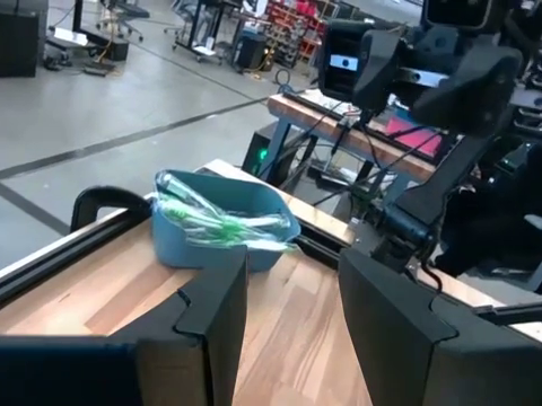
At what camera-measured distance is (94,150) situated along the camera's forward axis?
248.1 cm

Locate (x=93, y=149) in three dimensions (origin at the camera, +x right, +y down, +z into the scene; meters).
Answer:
(-1.228, -0.370, 2.490)

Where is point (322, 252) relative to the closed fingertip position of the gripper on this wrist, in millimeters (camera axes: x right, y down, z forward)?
(81, 65, 524)

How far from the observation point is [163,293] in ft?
1.46

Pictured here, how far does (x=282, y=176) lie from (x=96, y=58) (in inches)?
123.04

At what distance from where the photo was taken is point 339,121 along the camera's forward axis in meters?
1.67

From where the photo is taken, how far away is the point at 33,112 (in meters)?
2.64

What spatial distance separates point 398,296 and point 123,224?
0.50m

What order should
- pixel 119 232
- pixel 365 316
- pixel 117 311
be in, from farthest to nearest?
pixel 119 232, pixel 117 311, pixel 365 316

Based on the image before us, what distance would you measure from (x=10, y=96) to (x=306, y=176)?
2.35 metres

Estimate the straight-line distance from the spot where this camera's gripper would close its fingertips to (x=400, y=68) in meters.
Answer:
0.23

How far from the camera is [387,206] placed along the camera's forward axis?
58.6 centimetres

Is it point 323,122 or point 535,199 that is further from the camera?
point 323,122

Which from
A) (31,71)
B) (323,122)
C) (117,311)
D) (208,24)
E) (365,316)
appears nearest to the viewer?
(365,316)

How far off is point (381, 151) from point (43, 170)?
1.87 m

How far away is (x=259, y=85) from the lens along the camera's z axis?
5.54m

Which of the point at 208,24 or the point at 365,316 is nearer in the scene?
the point at 365,316

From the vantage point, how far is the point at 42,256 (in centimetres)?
40.5

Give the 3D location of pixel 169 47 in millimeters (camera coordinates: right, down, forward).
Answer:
(-1590, -2441, 5709)

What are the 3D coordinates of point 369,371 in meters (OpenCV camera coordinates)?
(0.023, 0.039, 0.083)

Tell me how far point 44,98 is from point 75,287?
3.10 meters

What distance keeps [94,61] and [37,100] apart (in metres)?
1.51

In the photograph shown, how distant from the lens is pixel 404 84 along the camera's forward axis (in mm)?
283

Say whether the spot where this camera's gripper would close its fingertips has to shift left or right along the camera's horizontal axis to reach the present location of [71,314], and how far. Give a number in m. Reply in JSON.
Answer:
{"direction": "left", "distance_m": 0.216}

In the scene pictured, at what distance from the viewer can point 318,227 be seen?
0.70m

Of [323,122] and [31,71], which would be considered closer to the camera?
[323,122]

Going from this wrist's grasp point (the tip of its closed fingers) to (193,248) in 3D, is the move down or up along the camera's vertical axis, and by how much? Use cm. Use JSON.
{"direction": "down", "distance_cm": 3.9}
